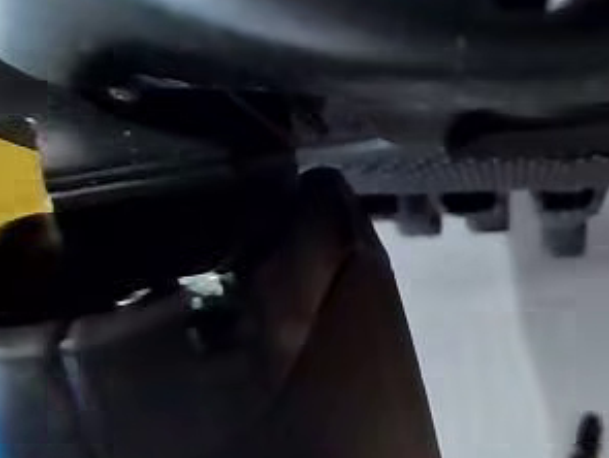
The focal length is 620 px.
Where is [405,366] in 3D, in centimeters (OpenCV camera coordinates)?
(1.3, 1.8, 8.1)

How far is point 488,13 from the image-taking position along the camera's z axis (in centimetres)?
5.4

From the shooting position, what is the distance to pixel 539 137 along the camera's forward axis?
7.1 centimetres

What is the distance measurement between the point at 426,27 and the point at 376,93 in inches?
0.40

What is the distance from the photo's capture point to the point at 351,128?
0.082 meters

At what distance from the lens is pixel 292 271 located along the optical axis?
6.4 centimetres

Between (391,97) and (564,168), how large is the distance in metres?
0.029

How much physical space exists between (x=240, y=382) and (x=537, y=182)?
0.177 ft

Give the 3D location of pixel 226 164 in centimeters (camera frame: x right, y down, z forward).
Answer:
(-0.8, -0.7, 7.6)

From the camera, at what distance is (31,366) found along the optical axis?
0.057 metres

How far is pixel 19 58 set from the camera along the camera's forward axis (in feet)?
0.255

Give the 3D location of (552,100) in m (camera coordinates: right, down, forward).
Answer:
(0.024, -0.013, 0.059)

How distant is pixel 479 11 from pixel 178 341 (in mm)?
38

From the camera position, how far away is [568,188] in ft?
0.287

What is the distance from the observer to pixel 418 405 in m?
0.084

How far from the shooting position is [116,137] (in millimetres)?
79
